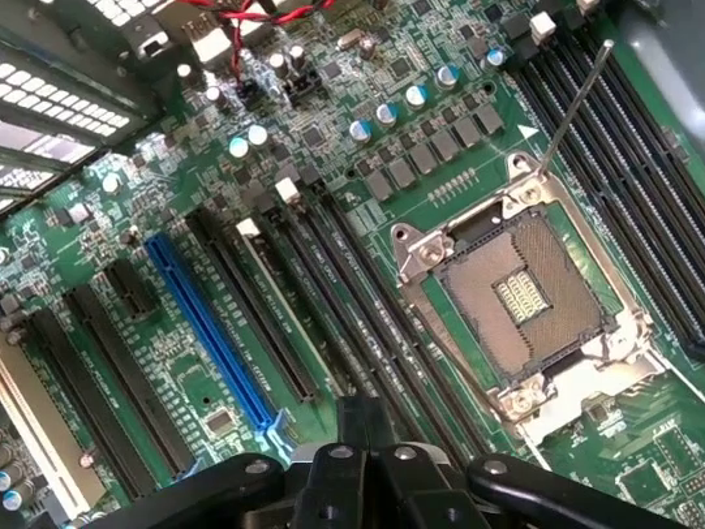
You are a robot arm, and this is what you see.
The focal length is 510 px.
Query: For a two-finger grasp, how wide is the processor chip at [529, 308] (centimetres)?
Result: around 4.9 centimetres
